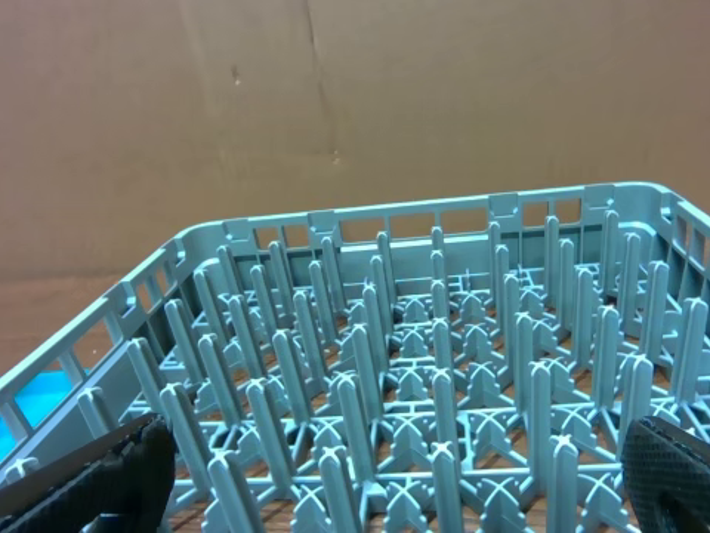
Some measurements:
- depth difference (pixel (99, 33) farther than pixel (524, 233)): 10.2 centimeters
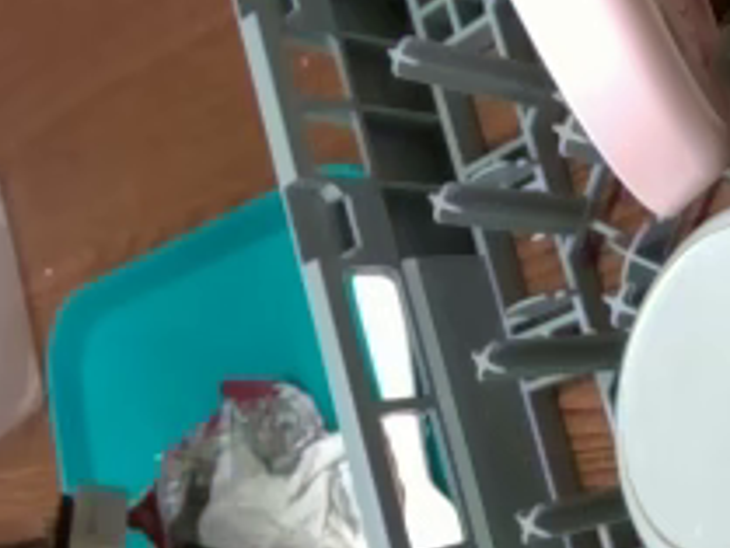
- depth difference (pixel (242, 469) farther than pixel (417, 357)): 11.7 centimeters
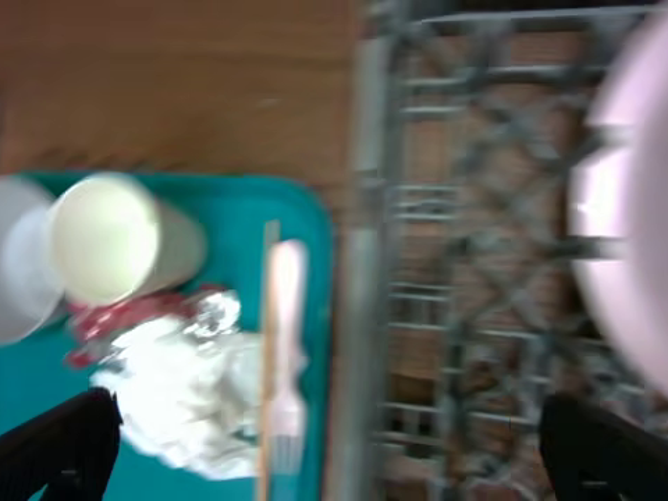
- depth difference (pixel (344, 319) farther than pixel (611, 220)): 7.4 centimeters
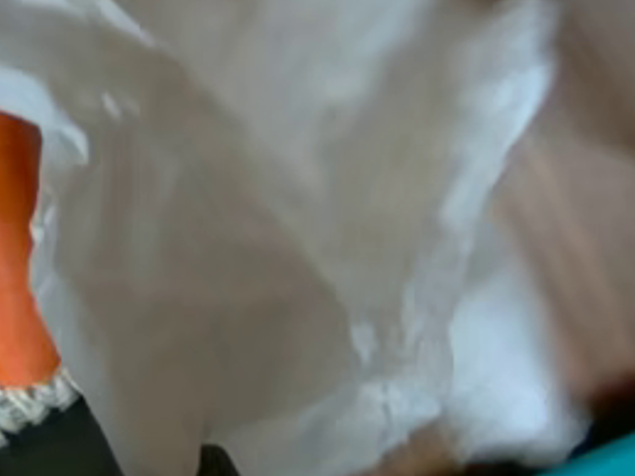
- depth difference (pixel (547, 246) farther than pixel (283, 15)): 5.9 centimeters
